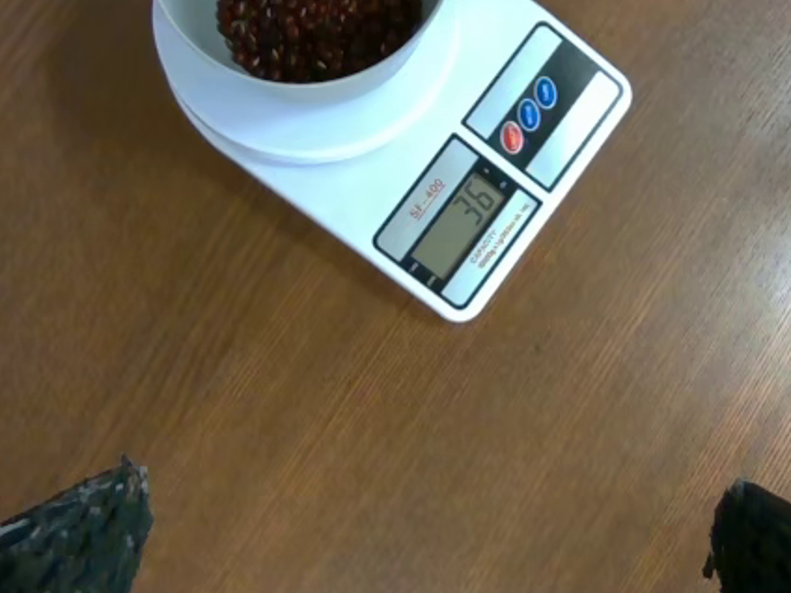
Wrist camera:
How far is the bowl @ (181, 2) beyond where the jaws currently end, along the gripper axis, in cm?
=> 20.4
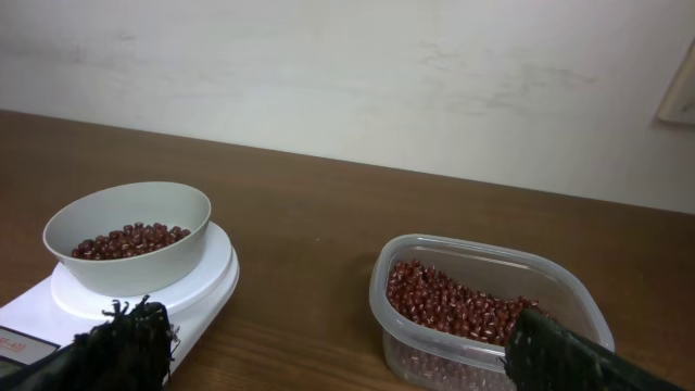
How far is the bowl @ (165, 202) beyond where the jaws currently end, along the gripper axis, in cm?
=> 23.4
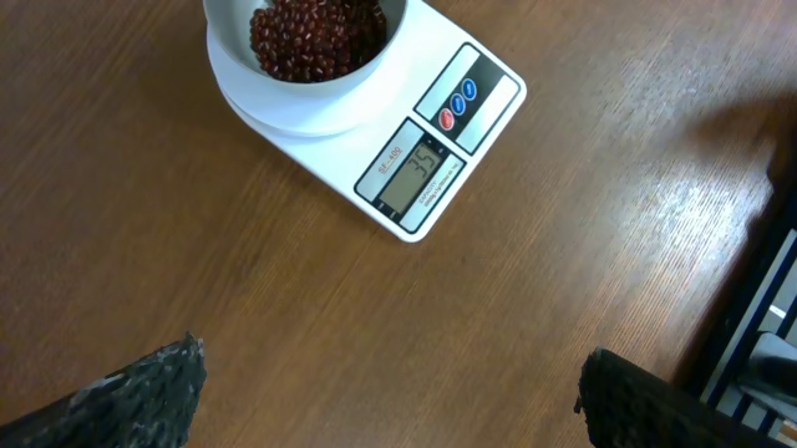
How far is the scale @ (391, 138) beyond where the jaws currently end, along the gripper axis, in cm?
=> 22.0
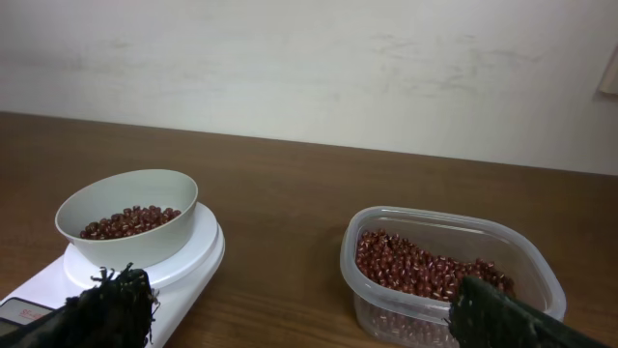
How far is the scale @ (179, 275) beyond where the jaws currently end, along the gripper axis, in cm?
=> 14.5
